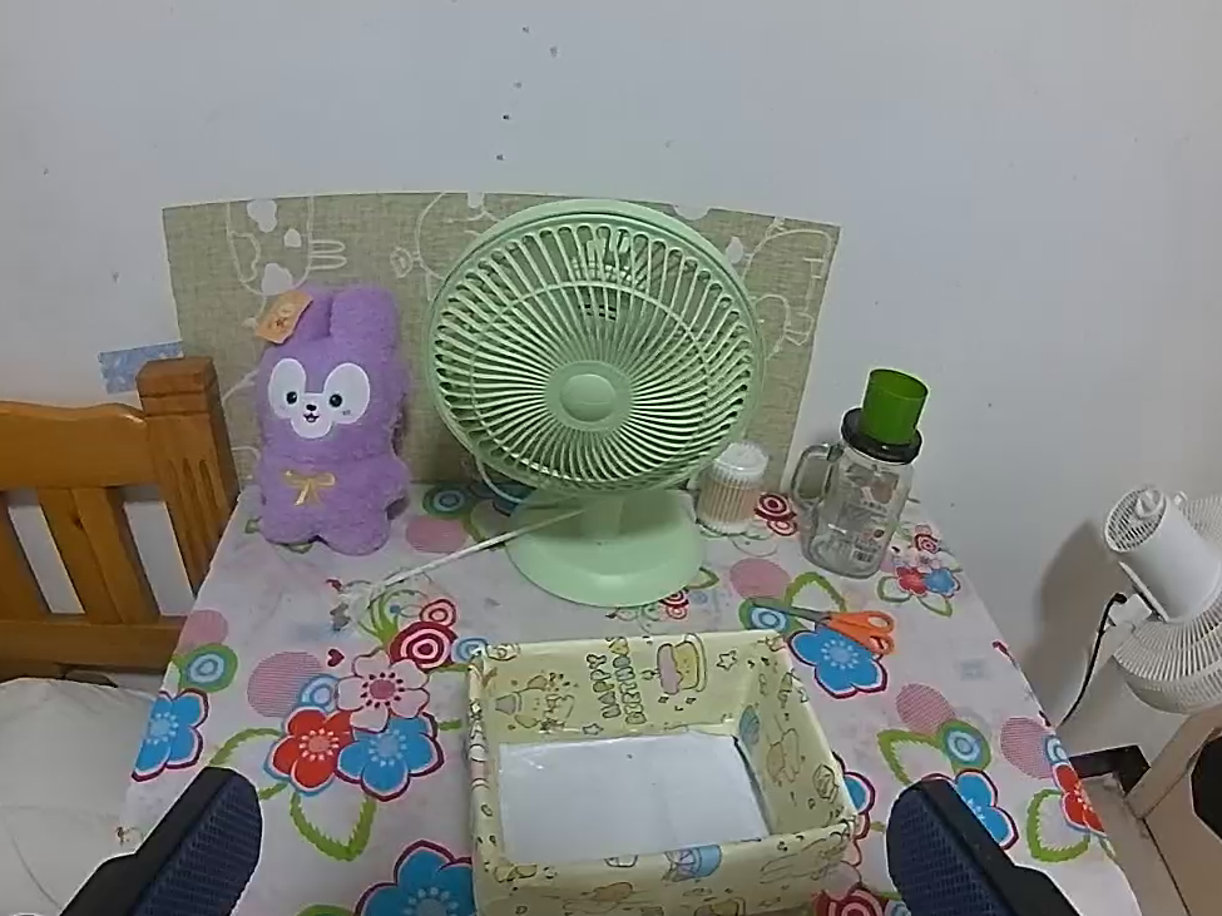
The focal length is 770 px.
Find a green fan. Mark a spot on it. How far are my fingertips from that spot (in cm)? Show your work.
Where the fingertips would meet: at (567, 756), depth: about 13.1 cm
Green fan: at (592, 337), depth: about 43.7 cm
Ahead = object depth - fingertip depth = 43.7 - 13.1 = 30.6 cm
Right of the fingertips: about 1.4 cm
Down from the fingertips: about -16.2 cm
Total distance = sqrt(ahead^2 + right^2 + down^2) = sqrt(30.6^2 + 1.4^2 + (-16.2)^2) = 34.7 cm
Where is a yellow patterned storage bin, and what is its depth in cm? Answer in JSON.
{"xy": [731, 683], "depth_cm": 49.3}
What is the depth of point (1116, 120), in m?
0.533
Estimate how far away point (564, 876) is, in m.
0.339
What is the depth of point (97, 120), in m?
0.488
